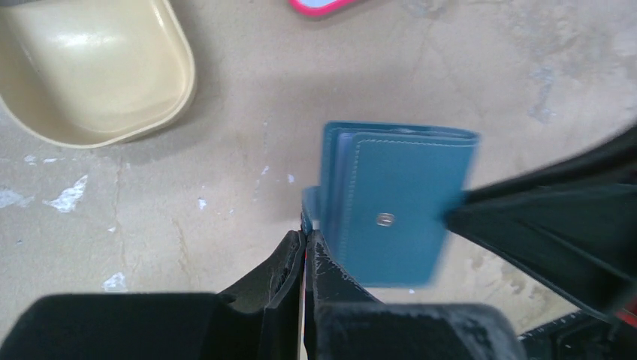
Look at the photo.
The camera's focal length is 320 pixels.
**Question:** Is the distance from the camera to the spot at pixel (167, 35) greater than the distance to the spot at pixel (607, 313)?
[a] No [b] Yes
**Answer:** b

**Question:** What's the range from the camera to the spot at pixel (116, 273)?
[a] 17.6 inches [b] 9.2 inches
**Answer:** b

**Question:** Distance of the spot at pixel (26, 256) from camera < 4 inches?
[a] Yes [b] No
**Answer:** b

**Question:** I want to know how far the spot at pixel (267, 234) is from the spot at pixel (116, 273).
[a] 7.0 inches [b] 11.0 inches [c] 4.4 inches
**Answer:** c

